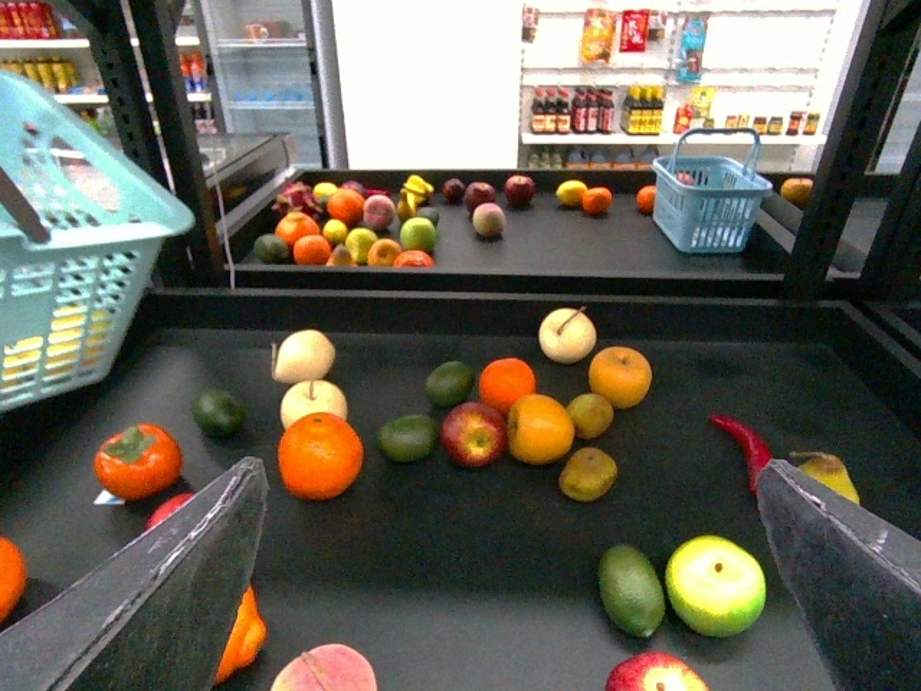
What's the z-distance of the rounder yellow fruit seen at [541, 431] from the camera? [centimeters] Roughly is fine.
Roughly 68 cm from the viewpoint.

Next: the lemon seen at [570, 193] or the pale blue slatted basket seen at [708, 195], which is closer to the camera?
That's the pale blue slatted basket.

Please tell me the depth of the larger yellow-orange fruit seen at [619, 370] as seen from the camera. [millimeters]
Depth: 798 mm.

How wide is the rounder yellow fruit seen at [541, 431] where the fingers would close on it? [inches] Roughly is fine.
Probably around 3 in.

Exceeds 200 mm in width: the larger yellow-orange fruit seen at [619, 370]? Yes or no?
no

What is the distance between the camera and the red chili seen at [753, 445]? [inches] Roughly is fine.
28 in.

